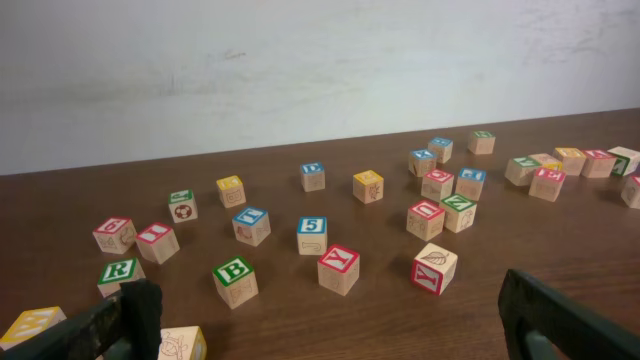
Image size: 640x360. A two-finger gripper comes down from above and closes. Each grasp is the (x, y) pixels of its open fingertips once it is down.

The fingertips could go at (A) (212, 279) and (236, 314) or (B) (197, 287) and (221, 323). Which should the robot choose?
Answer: A

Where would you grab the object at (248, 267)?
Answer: [[210, 304], [260, 274]]

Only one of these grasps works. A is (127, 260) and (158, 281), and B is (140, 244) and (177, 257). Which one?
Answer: B

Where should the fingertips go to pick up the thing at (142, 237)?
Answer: [[130, 259], [186, 238]]

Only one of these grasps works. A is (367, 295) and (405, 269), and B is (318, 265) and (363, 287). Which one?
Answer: B

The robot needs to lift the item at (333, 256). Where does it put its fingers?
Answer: [[319, 290], [360, 265]]

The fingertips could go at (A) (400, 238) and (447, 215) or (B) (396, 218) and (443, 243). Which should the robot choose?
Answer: B

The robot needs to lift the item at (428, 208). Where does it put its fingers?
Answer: [[397, 215], [452, 239]]

